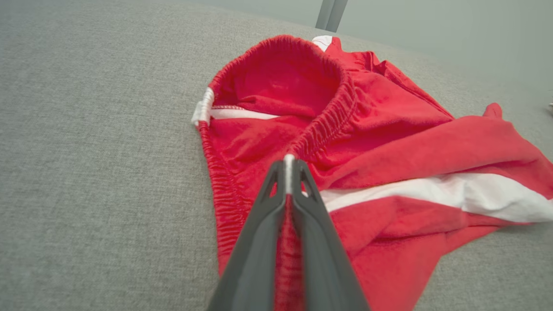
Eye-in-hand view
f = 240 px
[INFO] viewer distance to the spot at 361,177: 130 mm.
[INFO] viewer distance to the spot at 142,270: 113 mm.
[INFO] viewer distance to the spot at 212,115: 166 mm.
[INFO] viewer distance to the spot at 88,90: 173 mm.
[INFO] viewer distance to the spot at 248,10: 634 mm.
